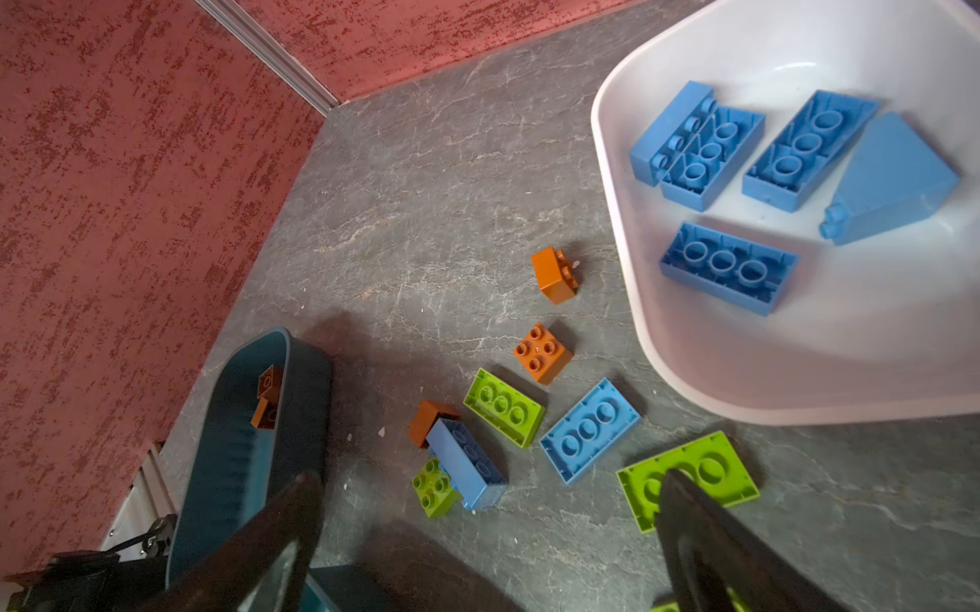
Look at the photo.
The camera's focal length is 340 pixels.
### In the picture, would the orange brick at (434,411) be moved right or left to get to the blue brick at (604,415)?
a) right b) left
a

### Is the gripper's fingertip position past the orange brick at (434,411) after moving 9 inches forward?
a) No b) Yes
b

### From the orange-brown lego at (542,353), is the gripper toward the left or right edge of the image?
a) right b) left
b

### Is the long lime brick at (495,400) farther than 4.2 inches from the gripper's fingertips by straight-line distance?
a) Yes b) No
a

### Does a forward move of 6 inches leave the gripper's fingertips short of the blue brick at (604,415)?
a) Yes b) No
b

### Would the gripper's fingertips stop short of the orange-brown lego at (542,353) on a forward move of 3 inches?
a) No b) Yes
b

